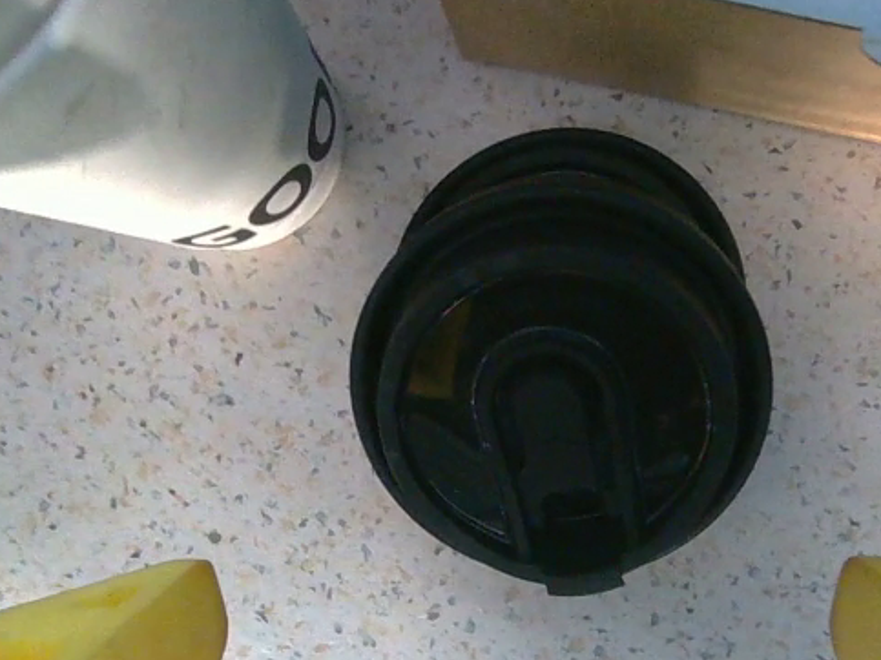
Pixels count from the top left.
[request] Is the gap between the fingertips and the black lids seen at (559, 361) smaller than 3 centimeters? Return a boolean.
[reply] false
